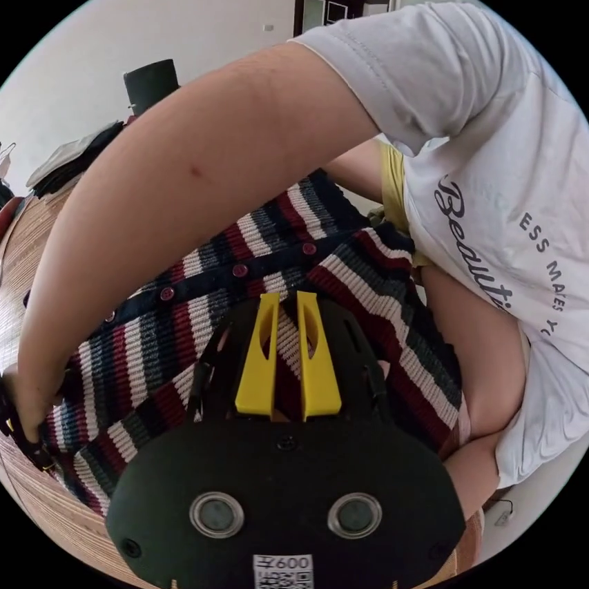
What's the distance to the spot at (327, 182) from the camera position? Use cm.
About 45.1 cm

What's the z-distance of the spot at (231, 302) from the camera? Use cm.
About 28.2 cm

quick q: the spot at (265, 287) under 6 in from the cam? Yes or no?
No

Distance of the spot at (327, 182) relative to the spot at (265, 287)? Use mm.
About 341 mm

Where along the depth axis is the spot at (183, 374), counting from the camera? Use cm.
About 22.1 cm

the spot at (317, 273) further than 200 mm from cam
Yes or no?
Yes

